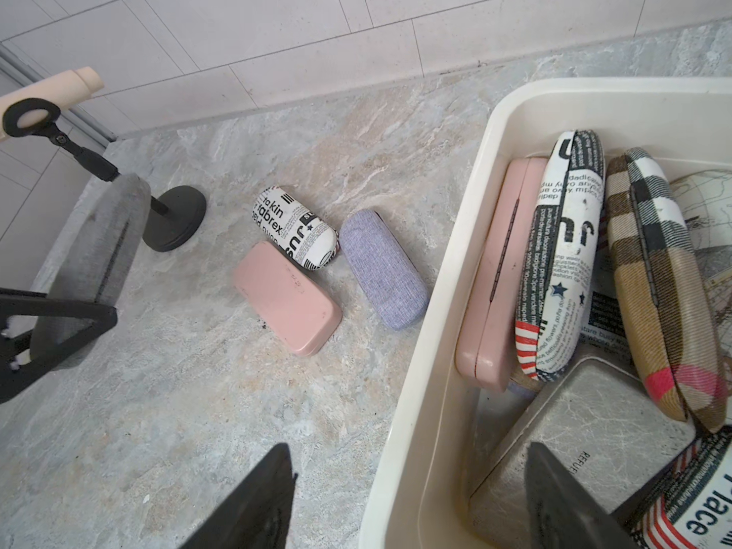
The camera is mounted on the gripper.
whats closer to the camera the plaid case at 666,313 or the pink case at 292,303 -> plaid case
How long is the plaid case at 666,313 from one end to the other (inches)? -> 5.7
